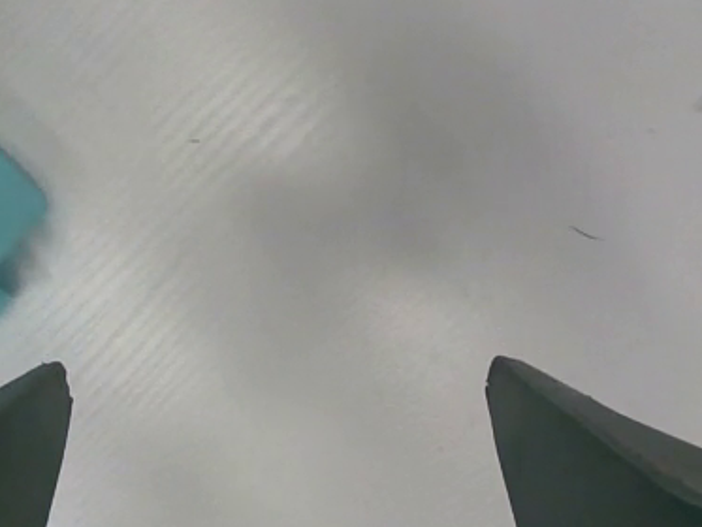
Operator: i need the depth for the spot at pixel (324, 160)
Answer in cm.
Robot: about 29.5 centimetres
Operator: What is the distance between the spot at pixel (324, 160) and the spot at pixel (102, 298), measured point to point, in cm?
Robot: about 11.0 centimetres
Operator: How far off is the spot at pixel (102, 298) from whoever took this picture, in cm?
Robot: about 30.4 centimetres
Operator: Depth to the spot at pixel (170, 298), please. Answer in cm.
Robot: about 30.4 centimetres
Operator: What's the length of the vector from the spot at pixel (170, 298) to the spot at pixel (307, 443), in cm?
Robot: about 8.6 centimetres
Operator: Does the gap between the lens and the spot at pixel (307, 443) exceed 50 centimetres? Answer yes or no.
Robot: no
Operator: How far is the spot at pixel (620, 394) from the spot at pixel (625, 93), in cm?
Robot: about 12.1 centimetres
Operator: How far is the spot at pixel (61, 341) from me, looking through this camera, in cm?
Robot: about 30.7 centimetres
